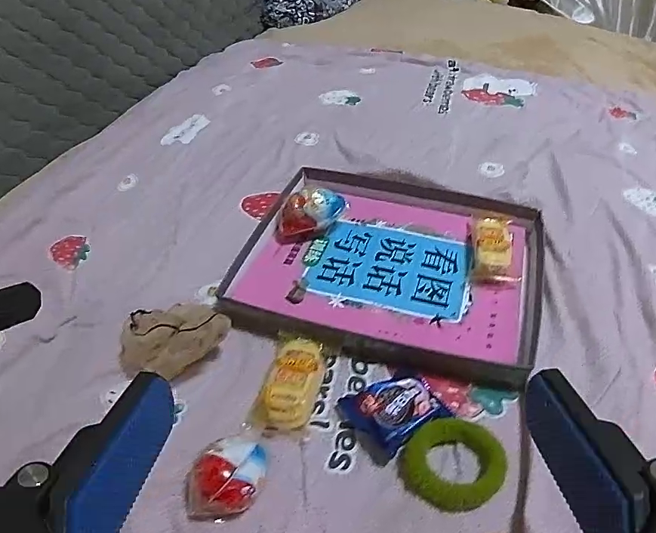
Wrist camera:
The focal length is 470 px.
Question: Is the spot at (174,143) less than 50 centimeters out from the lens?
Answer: nope

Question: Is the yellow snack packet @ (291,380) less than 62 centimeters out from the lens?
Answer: yep

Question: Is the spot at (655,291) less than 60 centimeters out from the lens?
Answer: yep

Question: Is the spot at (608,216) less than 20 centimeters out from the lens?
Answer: nope

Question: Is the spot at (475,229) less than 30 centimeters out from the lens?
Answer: nope

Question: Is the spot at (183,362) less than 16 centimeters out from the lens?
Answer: nope

